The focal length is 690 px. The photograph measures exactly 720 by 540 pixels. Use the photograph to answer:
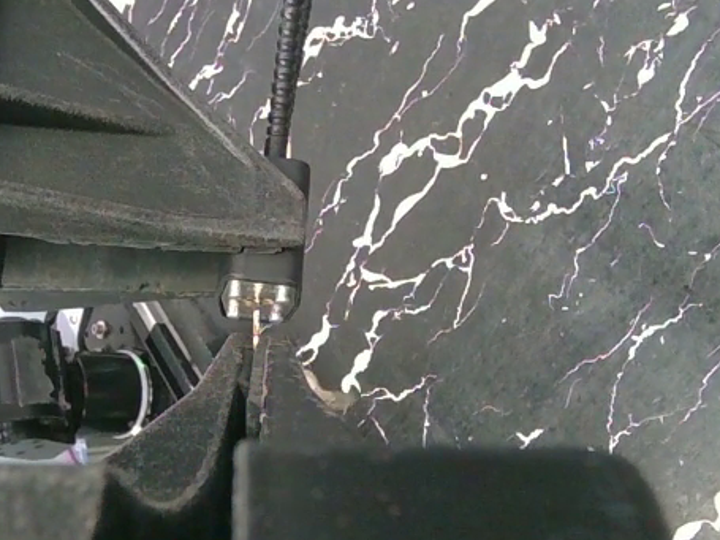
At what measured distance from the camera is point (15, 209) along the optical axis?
12.1 centimetres

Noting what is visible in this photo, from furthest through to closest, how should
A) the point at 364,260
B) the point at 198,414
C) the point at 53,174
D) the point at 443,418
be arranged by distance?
1. the point at 364,260
2. the point at 443,418
3. the point at 53,174
4. the point at 198,414

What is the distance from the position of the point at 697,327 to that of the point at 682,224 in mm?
40

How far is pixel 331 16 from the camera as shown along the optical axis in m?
0.42

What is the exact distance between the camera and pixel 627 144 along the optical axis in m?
0.30

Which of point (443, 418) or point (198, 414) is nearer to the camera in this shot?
point (198, 414)

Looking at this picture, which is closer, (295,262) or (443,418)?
(295,262)

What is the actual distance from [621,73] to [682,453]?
157 mm

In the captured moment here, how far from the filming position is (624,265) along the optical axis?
11.61 inches

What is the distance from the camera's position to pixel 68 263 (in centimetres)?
16.8

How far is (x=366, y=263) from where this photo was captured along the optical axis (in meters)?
0.38

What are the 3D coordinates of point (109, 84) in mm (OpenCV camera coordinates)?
(-53, -39, 141)

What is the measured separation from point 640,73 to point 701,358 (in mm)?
119

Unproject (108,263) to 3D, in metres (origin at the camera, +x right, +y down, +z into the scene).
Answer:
(-0.065, -0.002, 0.170)

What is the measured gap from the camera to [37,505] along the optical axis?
1.20 inches

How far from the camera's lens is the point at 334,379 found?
1.280 feet

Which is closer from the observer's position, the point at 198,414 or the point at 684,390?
the point at 198,414

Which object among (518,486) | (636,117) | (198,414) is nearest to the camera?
(518,486)

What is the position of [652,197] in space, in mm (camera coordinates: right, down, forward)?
(118, -30, 290)

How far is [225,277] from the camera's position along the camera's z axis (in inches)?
5.91

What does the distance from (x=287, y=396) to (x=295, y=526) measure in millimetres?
71

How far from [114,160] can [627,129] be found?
233mm

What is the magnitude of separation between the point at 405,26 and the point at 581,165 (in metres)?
0.14
